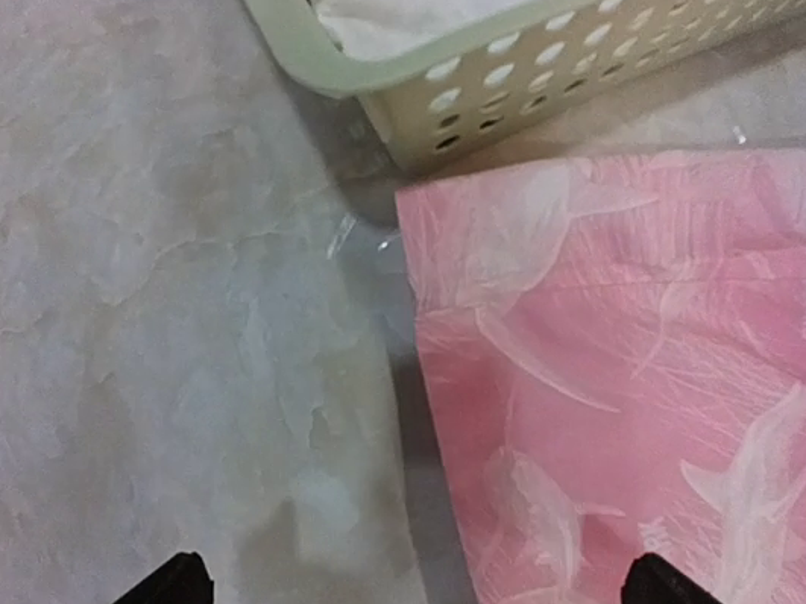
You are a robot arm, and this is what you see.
Considering only the image's vertical axis, the way the basket at (440, 100) lies from the pink garment at (664, 336) is up.
The way the white garment at (380, 12) must go, vertically in the frame, to land at the pink garment at (664, 336) is down.
If the robot picked up the white garment at (380, 12), it would carry it to the pink garment at (664, 336) by moving it to the right in the frame.
If the robot picked up the pink garment at (664, 336), it would carry it to the basket at (440, 100) by moving it to the left in the frame.
